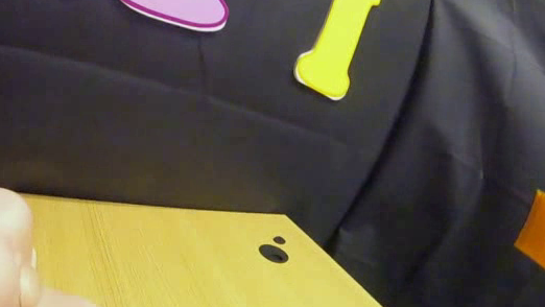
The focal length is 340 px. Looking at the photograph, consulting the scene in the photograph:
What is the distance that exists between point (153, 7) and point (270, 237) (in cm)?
46.4

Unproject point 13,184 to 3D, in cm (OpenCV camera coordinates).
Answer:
(-34.8, 4.5, 35.2)

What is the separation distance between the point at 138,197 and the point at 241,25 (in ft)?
1.076

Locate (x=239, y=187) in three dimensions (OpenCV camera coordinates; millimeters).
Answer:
(-55, 65, 567)

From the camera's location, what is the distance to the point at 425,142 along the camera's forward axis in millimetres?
793

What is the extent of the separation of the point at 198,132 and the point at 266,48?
0.553 feet

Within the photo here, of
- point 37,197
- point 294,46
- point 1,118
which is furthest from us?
point 294,46

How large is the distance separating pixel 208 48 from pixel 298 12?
0.541 ft

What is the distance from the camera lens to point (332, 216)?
30.96 inches

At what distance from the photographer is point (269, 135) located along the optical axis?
540 millimetres

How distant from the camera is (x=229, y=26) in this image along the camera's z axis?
16.10 inches

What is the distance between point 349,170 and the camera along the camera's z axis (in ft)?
2.376

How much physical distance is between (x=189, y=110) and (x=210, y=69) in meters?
0.069

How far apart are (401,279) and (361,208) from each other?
0.236 metres

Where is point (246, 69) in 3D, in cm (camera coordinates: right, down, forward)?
(-3.0, -13.2, 45.6)

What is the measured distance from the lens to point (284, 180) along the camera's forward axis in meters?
0.619

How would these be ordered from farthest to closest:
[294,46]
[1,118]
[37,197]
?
1. [294,46]
2. [37,197]
3. [1,118]

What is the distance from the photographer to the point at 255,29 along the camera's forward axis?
17.16 inches

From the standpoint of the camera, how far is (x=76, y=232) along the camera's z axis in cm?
37.7

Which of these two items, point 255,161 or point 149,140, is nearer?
point 149,140

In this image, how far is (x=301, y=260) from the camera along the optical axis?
0.566 metres

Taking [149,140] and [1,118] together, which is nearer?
[1,118]

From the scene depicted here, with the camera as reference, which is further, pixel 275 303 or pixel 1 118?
pixel 275 303
